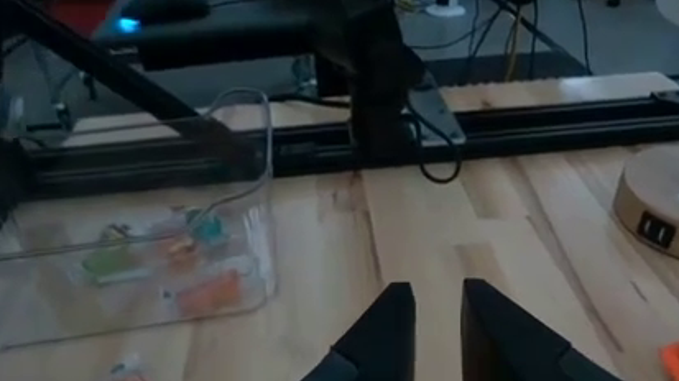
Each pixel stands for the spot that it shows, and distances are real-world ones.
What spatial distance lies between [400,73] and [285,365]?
281 millimetres

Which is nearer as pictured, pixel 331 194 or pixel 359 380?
pixel 359 380

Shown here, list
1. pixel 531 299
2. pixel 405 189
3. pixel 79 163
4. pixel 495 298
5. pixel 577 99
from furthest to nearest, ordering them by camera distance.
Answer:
pixel 577 99, pixel 79 163, pixel 405 189, pixel 531 299, pixel 495 298

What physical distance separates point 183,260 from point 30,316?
0.359 ft

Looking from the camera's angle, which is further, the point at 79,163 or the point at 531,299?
the point at 79,163

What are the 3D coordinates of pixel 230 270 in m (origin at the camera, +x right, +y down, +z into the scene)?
(-0.079, 0.059, 0.394)

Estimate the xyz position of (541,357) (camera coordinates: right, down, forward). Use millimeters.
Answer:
(27, 22, 69)

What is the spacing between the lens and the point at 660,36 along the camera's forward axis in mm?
3143

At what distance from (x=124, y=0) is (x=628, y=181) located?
2.572 ft

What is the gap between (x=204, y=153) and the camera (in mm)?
530

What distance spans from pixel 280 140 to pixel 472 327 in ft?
1.638

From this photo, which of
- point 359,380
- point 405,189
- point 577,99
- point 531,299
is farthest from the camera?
point 577,99

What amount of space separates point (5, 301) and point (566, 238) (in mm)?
430

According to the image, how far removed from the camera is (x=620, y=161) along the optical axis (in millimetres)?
518

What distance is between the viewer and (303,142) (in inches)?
22.50

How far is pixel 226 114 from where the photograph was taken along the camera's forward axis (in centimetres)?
52.0

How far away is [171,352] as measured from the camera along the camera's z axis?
36.2 centimetres

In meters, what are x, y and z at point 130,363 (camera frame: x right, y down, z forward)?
(-0.138, 0.115, 0.357)

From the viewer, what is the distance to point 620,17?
137.53 inches

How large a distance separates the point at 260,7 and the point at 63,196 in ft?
1.433

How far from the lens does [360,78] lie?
494 millimetres

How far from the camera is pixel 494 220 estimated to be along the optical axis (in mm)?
454

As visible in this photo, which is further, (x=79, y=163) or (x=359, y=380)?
(x=79, y=163)
